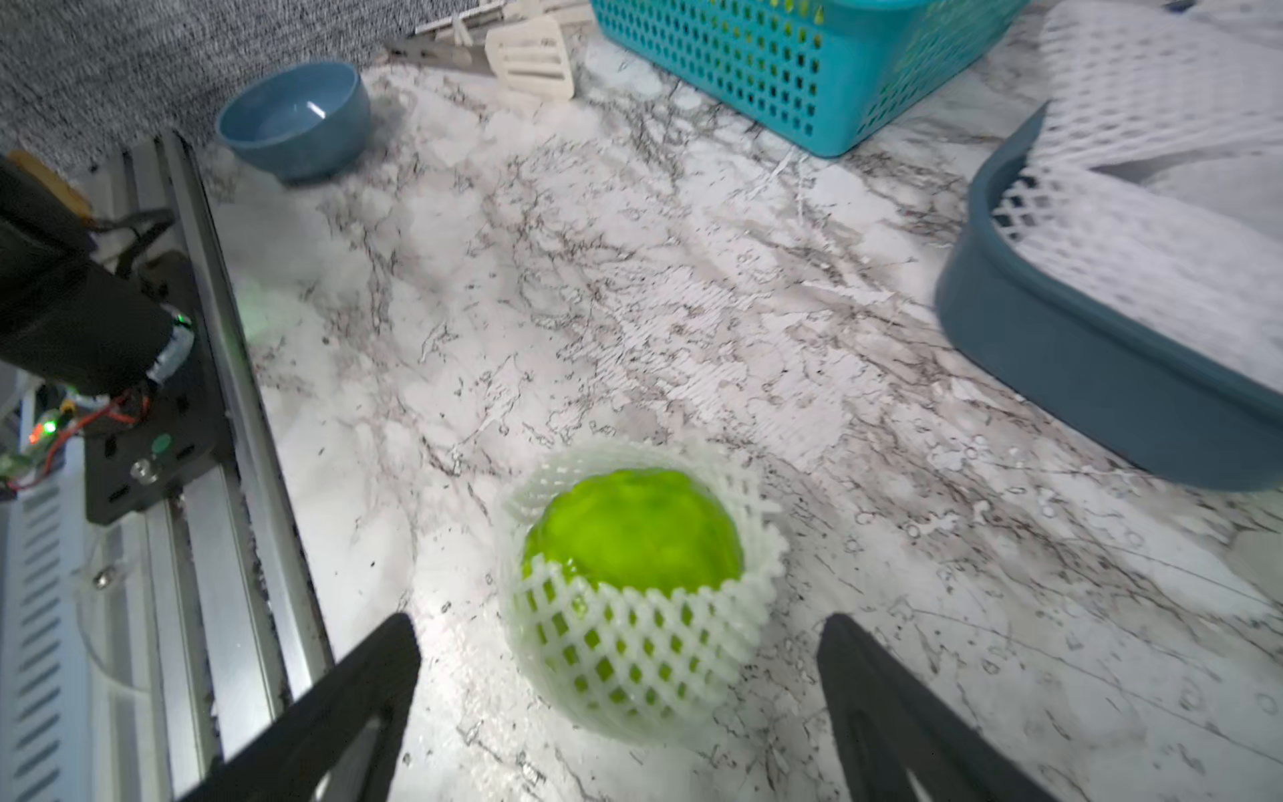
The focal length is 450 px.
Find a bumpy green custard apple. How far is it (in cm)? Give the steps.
Position in the image: (632, 528)
Edges: (542, 516), (739, 542)
Size in pixels = √((739 - 542)² + (542 - 516)²) = 199 px
Actual size ≈ 6.3 cm
Depth = focal length · actual size / size in pixels = 450 · 6.3 / 199 = 14.2 cm
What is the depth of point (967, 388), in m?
0.225
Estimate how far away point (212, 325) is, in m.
0.308
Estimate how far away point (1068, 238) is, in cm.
18.8
